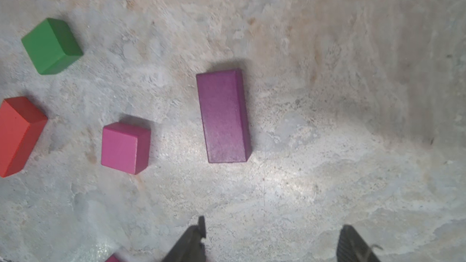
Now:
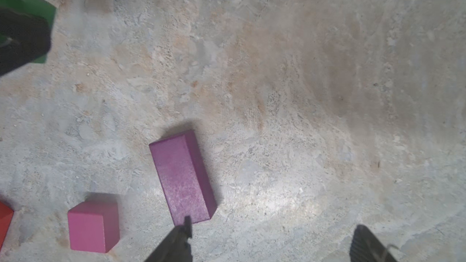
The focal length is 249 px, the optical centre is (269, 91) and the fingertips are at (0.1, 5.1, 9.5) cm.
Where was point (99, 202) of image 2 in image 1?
[132, 126]
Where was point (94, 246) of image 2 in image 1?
[123, 166]
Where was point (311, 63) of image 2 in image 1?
[383, 20]
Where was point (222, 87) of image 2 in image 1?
[281, 30]
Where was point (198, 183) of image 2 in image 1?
[240, 124]
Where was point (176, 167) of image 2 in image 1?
[220, 104]
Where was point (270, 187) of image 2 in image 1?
[310, 144]
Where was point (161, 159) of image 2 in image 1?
[206, 93]
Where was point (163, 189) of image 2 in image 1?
[203, 123]
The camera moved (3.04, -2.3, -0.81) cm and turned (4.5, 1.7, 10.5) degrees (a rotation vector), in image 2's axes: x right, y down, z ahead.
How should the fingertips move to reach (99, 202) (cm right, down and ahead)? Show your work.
Match in image 1: (132, 126)
Lens distortion: small
With the camera's turn undone = (132, 126) rotated by (-4.5, -1.7, -10.5) degrees = (130, 173)
Disparity in x = 130 - 99 = 31 px
Pixels from centre = 130 - 269 = -139 px
Depth = (focal length × move right - pixels from centre × move ahead) / disparity = (249 × 3.04 - (-139) × (-0.81)) / 31 = (756.96 - 112.59) / 31 = 644.37 / 31 = 20.8 cm
Right of the camera ≈ -14.2 cm
Down from the camera ≈ 8.6 cm
Offset = (right, down, depth) - fingertips = (-14.2, 8.6, 20.8) - (0.1, 5.1, 9.5) = (-14.3, 3.5, 11.3) cm
Between the fingers? no
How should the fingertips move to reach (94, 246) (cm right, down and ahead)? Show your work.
Match in image 1: (123, 166)
Lens distortion: small
With the camera's turn undone = (123, 166) rotated by (-4.5, -1.7, -10.5) degrees = (127, 217)
Disparity in x = 127 - 94 = 33 px
Pixels from centre = 127 - 269 = -142 px
Depth = (focal length × move right - pixels from centre × move ahead) / disparity = (249 × 3.04 - (-142) × (-0.81)) / 33 = (756.96 - 115.02) / 33 = 641.94 / 33 = 19.5 cm
Right of the camera ≈ -13.8 cm
Down from the camera ≈ 11.3 cm
Offset = (right, down, depth) - fingertips = (-13.8, 11.3, 19.5) - (0.1, 5.1, 9.5) = (-13.9, 6.2, 10.0) cm
Between the fingers? no
